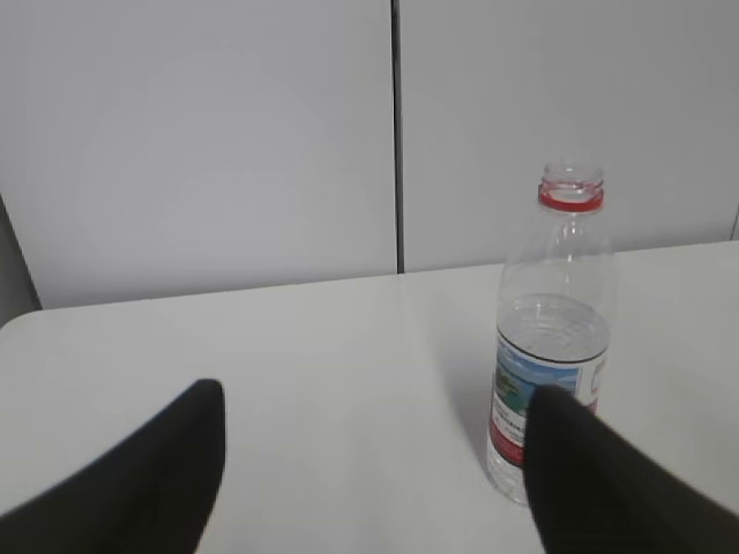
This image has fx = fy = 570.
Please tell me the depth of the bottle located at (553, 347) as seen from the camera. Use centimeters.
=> 30.1 cm from the camera.
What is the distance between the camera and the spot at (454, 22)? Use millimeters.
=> That's 509 mm.
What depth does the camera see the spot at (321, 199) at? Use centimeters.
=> 57.8 cm, roughly.
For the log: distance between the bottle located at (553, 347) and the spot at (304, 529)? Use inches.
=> That's roughly 7.3 in.
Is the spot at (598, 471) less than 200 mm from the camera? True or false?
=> true
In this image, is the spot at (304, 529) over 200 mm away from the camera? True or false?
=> true
